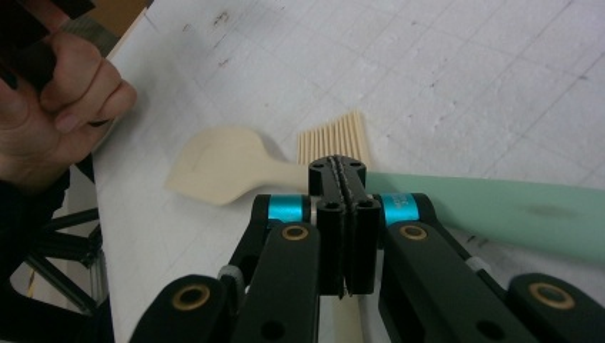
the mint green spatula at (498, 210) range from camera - 8.2 cm.
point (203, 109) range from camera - 20.6 cm.
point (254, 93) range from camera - 18.2 cm.
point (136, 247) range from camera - 18.8 cm.
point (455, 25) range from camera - 12.4 cm.
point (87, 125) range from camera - 23.3 cm.
